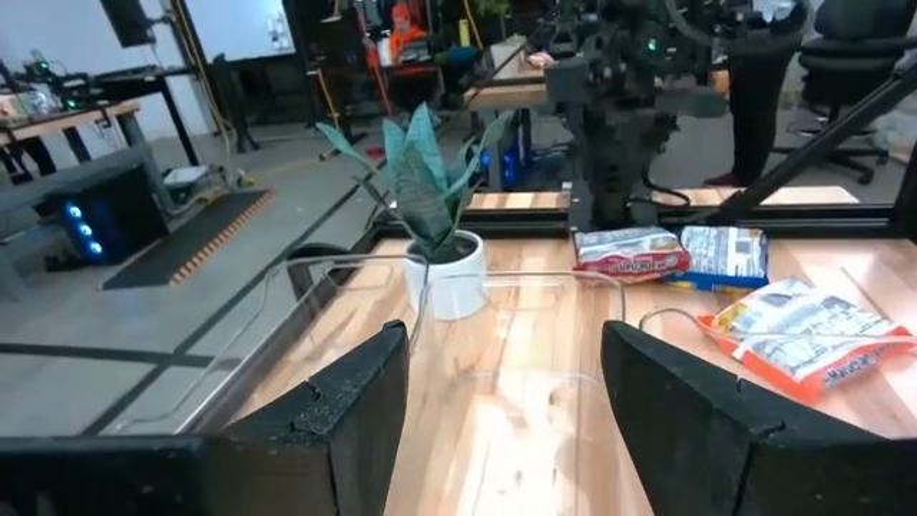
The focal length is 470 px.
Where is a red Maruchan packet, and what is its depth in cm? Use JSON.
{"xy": [635, 255], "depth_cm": 56.7}
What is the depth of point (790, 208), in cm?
66.7
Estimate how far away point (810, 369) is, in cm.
39.9
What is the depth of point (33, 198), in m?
2.735
